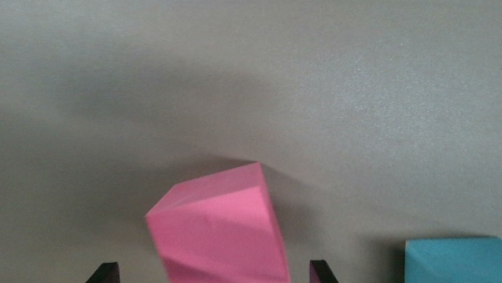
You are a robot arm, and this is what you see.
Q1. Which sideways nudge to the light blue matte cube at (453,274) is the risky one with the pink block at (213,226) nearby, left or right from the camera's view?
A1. left

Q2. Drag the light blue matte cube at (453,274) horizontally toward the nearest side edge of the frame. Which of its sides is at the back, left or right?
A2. left

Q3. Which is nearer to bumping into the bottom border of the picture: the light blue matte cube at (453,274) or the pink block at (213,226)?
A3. the light blue matte cube

